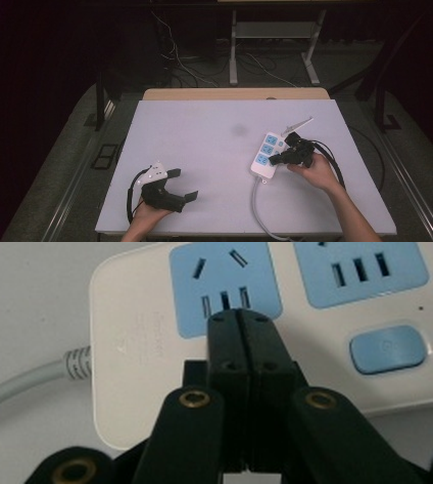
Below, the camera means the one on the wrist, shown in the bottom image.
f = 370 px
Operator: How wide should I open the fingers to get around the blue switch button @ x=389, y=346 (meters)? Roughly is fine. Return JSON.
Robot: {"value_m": 0.01}
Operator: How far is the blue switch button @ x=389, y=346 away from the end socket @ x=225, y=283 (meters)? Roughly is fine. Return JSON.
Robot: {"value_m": 0.05}
